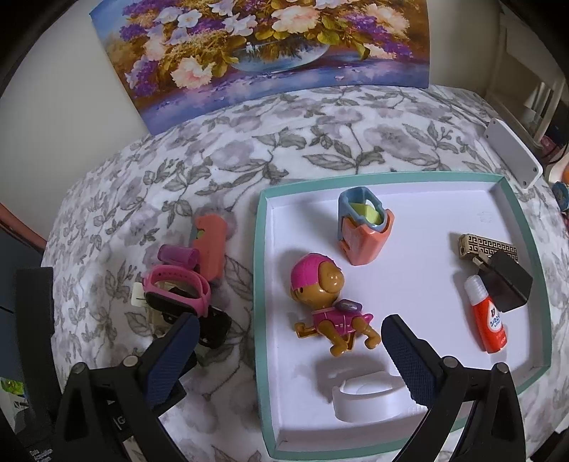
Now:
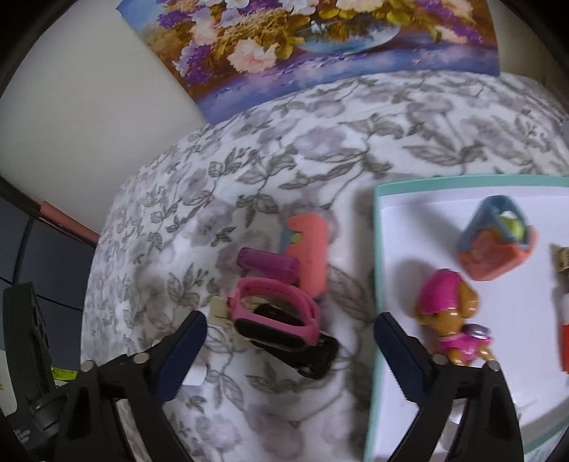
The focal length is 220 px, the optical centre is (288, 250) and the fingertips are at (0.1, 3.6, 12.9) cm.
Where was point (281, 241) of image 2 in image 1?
[190, 238]
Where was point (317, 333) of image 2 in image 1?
[207, 305]
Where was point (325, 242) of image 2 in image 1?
[223, 237]
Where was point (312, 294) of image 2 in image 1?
[208, 278]
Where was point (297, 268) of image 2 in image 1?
[197, 257]
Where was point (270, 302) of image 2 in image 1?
[177, 285]
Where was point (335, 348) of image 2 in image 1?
[229, 323]
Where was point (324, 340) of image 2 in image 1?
[215, 313]
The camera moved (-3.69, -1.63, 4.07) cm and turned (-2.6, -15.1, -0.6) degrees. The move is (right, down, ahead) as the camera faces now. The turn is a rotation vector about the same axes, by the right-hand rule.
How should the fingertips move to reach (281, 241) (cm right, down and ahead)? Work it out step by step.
Same point in image 1: (190, 238)
Lens distortion: too large to triangulate
Depth by eye ≈ 18.9 cm
Right of the camera = (x - centre x) * depth / focal length = (281 - 288) * 18.9 / 220 = -0.6 cm
Down from the camera = (y - centre y) * depth / focal length = (241 - 250) * 18.9 / 220 = -0.8 cm
Offset = (right, down, depth) - fingertips = (-0.6, -0.8, 18.9) - (0.1, 3.6, 12.9) = (-0.7, -4.4, 6.0) cm
Would the fingertips close on that exact spot? no
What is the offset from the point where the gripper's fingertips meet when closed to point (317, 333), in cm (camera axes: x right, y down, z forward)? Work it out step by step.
Same point in image 1: (207, 305)
Lens distortion: too large to triangulate
Depth by eye ≈ 12.6 cm
Right of the camera ≈ 1.8 cm
Down from the camera ≈ 5.0 cm
Offset = (right, down, depth) - fingertips = (1.8, 5.0, 12.6) - (0.1, 3.6, 12.9) = (1.7, 1.4, -0.3) cm
Would the fingertips close on that exact spot? maybe
